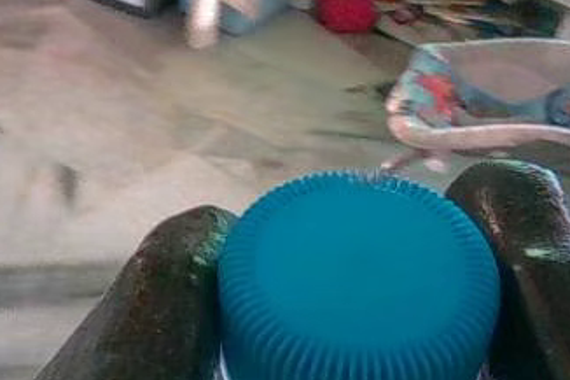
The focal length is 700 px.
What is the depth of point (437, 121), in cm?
120.4
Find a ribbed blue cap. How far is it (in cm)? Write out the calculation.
Pixel: (362, 286)
Edges: (222, 318), (497, 306)
Span in pixels = sqrt((497 - 222)^2 + (318 - 306)^2) = 275 px
Actual span: about 2.9 cm
Distance from the camera = focal length * actual span / span in pixels = 700 * 2.9 / 275 = 7.4 cm
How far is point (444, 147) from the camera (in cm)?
111.4
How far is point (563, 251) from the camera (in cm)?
7.3
